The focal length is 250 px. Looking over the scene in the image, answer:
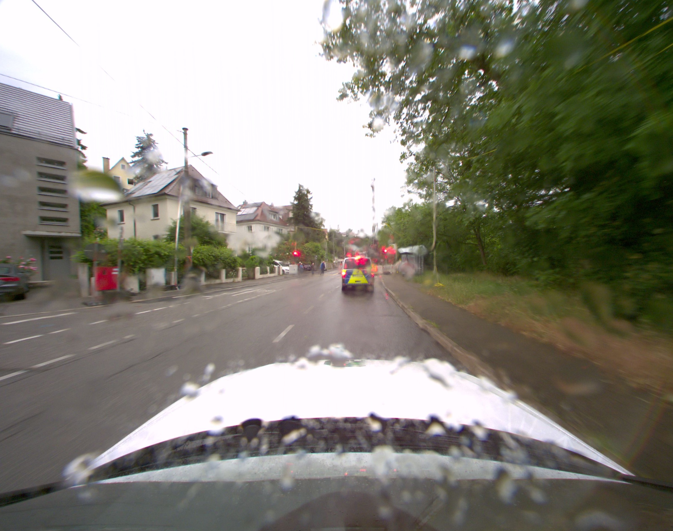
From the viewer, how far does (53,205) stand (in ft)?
48.4

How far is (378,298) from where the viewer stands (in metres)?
11.1

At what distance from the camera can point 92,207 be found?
19.0 metres

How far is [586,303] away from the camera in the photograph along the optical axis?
503cm

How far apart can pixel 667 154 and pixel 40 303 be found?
15308 millimetres

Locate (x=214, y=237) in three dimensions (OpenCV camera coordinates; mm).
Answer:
(-11449, -2369, 22693)

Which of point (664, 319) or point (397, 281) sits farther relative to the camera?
point (397, 281)

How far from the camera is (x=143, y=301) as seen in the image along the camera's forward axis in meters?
10.0

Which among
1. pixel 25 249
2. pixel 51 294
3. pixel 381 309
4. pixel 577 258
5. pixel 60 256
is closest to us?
pixel 577 258

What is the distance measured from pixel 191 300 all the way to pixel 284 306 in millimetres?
4332

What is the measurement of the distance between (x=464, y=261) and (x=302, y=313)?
18.2 m

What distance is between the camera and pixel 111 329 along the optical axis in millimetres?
5622

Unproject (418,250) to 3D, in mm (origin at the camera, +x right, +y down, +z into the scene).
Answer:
(6509, -1088, 21251)

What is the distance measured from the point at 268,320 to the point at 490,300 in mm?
5779

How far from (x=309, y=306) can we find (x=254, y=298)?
3.29 meters

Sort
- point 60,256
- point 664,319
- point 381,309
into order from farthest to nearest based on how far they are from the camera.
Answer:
1. point 60,256
2. point 381,309
3. point 664,319

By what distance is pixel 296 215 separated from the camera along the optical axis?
173 ft

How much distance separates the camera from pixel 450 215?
17286 millimetres

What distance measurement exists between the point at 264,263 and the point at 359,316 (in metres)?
21.5

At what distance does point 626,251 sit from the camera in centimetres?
470

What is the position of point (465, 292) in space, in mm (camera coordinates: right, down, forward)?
(4771, 1086, 9628)

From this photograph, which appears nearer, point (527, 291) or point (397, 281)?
point (527, 291)

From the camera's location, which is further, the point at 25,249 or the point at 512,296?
the point at 25,249
